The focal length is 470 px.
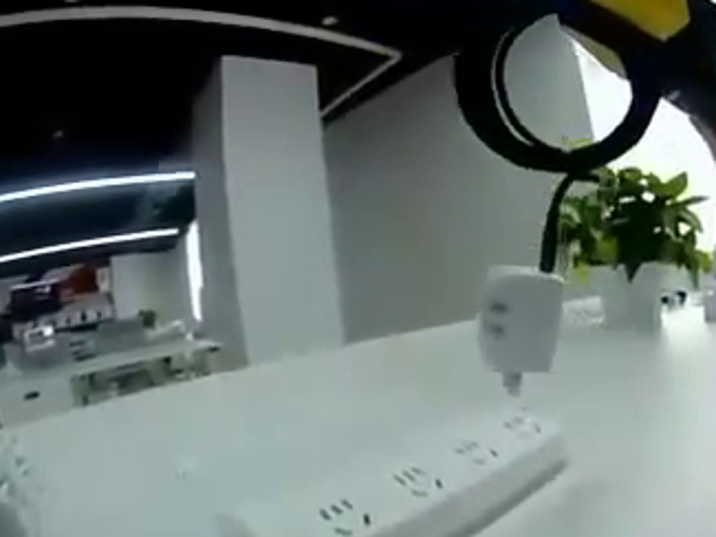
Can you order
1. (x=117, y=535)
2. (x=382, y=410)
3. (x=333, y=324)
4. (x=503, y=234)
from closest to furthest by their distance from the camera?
1. (x=117, y=535)
2. (x=382, y=410)
3. (x=503, y=234)
4. (x=333, y=324)

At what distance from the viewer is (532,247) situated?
102.47 inches

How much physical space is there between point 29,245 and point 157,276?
1568 millimetres

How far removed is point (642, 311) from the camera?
0.79 metres

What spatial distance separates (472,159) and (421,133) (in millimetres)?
506

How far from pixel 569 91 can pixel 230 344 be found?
258.3cm

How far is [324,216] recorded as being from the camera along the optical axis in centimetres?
321.8

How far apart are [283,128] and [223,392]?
8.724 ft

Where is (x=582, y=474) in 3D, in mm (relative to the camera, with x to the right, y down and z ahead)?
(137, 122, 240)

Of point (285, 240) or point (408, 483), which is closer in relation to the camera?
point (408, 483)

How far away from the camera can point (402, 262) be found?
3462mm

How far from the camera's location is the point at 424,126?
321.9 cm

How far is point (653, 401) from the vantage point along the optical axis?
35.0cm

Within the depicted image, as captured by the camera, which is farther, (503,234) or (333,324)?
(333,324)

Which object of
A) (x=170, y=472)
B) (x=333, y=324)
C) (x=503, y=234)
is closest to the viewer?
(x=170, y=472)

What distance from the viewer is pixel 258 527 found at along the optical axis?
180 mm

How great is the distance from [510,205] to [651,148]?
3.092 feet

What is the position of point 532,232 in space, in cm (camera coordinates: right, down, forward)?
(100.3, -23.7, 259.2)

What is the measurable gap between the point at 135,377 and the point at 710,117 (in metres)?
2.96

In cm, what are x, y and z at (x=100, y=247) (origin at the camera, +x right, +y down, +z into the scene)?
(-279.3, -34.7, 452.2)

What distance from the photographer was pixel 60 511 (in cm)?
27.7

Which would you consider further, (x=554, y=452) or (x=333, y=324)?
(x=333, y=324)

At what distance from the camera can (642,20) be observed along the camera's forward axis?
155 millimetres
